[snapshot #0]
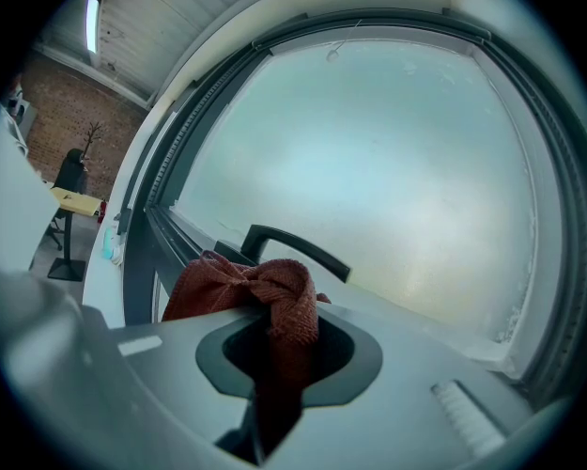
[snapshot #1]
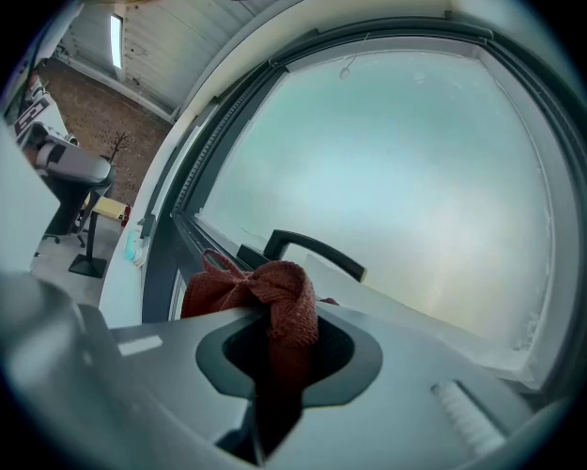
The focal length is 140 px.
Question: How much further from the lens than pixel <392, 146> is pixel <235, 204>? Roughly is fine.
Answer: 6 inches.

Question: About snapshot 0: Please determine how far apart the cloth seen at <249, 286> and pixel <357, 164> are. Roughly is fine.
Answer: 7 inches.

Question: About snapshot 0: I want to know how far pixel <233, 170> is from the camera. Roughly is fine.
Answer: 10 inches.

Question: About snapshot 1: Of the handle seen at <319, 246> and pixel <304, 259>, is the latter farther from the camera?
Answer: Yes.

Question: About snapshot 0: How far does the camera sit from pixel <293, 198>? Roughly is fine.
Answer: 7 inches.

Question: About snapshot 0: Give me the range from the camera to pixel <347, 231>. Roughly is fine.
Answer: 6 inches.

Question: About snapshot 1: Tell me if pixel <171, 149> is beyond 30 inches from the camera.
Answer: Yes.

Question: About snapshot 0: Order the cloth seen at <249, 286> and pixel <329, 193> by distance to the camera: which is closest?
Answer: The cloth seen at <249, 286>.

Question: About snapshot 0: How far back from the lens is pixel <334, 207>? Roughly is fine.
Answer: 6 inches.

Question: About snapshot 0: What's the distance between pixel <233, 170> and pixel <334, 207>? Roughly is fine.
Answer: 9 inches.

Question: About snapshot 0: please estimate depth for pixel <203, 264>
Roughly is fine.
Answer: 3 inches.

